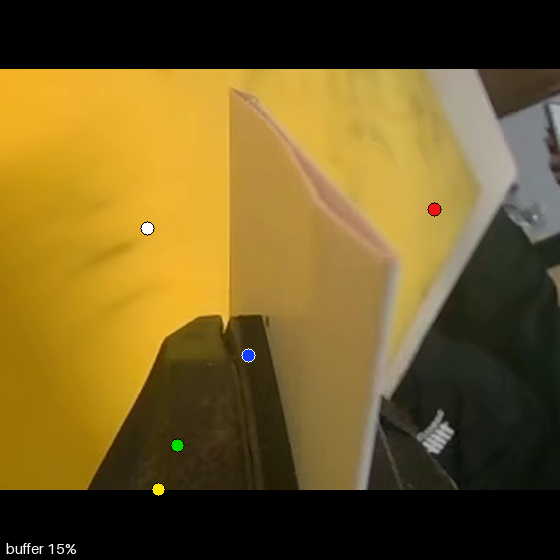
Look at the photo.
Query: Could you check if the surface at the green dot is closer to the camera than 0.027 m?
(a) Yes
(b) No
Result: (b) No
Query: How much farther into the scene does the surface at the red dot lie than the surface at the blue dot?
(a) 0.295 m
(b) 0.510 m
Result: (a) 0.295 m
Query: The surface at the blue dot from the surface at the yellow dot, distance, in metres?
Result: 0.019 m
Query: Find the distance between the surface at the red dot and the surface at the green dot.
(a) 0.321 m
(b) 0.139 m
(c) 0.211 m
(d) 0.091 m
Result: (a) 0.321 m
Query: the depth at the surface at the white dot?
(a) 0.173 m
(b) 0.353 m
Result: (a) 0.173 m
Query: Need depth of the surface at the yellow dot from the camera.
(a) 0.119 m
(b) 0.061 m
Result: (b) 0.061 m
